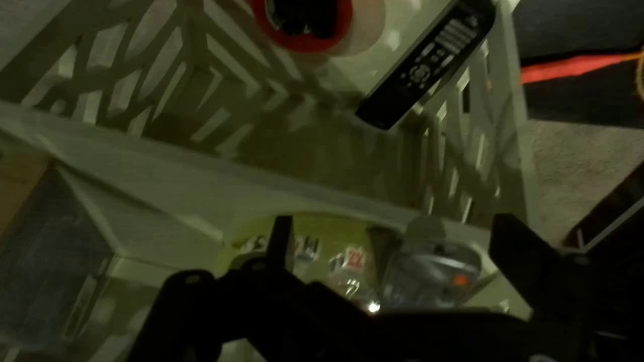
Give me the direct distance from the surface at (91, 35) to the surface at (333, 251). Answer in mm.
Straight line: 282 mm.
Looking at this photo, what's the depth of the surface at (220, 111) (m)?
Its depth is about 0.553 m.
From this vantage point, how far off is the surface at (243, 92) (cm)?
58.1 cm.
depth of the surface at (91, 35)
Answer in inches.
12.7 in, roughly.
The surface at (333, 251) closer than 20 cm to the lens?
Nope
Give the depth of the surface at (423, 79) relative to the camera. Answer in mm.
Close to 491 mm.
